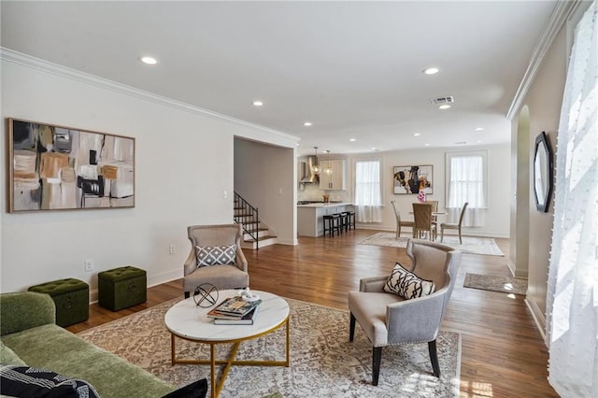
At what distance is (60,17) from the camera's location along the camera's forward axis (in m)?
2.21

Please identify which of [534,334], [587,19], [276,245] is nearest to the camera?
[587,19]

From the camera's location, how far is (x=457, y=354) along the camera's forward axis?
95.2 inches

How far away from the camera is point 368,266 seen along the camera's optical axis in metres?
5.21

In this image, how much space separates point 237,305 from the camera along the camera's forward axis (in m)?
2.14

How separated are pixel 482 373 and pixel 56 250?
3987mm

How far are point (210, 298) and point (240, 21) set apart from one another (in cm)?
213

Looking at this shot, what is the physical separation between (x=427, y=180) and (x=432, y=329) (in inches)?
304

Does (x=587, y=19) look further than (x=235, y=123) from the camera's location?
No

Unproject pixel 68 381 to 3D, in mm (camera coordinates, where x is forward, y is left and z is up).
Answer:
(778, 588, -467)

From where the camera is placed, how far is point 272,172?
7508 millimetres

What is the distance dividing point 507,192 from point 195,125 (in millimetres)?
8125

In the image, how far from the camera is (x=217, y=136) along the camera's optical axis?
16.4 feet

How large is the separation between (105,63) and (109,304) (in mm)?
2473

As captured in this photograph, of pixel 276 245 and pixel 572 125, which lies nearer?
pixel 572 125

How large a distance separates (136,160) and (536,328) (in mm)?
4715

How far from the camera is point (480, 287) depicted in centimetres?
411

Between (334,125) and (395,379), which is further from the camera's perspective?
(334,125)

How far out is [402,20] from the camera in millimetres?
2215

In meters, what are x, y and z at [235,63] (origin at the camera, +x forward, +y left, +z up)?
(2.99, 0.62, 1.32)

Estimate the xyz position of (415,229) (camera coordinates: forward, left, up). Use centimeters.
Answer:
(734, -280, -73)

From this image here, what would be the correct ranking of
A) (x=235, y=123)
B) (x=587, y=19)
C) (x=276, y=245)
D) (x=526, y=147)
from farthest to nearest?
(x=276, y=245) > (x=235, y=123) > (x=526, y=147) > (x=587, y=19)

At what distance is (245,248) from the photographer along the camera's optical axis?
6.77 metres
